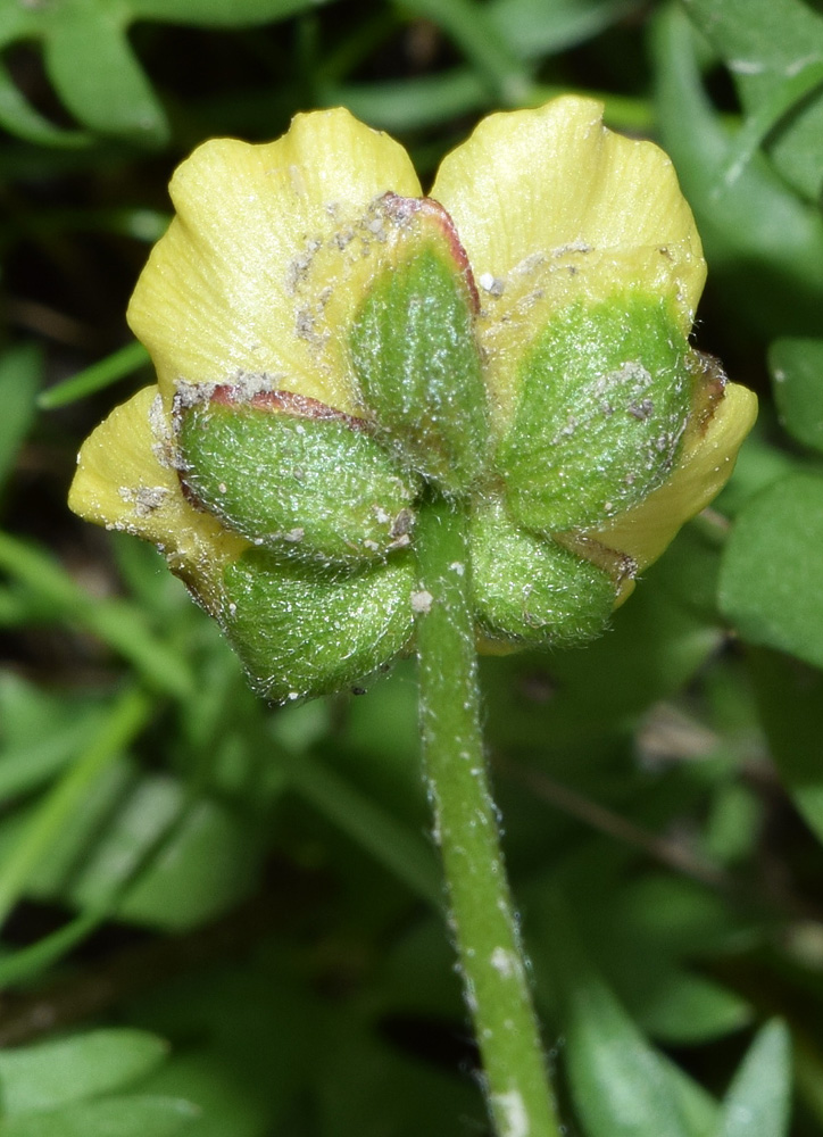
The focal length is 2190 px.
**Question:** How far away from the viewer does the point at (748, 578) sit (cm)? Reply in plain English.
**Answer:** From the viewpoint of this photo, the point at (748, 578) is 6.3 centimeters away.

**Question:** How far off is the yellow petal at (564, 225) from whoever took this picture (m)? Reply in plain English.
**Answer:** From where the picture was taken, the yellow petal at (564, 225) is about 0.053 meters away.

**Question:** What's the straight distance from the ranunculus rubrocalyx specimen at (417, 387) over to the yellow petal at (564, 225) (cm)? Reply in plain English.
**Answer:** As the crow flies, the ranunculus rubrocalyx specimen at (417, 387) to the yellow petal at (564, 225) is 0.5 centimeters.

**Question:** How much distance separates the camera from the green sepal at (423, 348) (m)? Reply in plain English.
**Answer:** Along the camera's viewing axis, the green sepal at (423, 348) is 0.052 meters out.

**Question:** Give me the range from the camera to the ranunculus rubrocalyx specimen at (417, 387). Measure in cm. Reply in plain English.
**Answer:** The camera is separated from the ranunculus rubrocalyx specimen at (417, 387) by 5.3 centimeters.

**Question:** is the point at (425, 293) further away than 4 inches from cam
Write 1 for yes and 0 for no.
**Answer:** 0

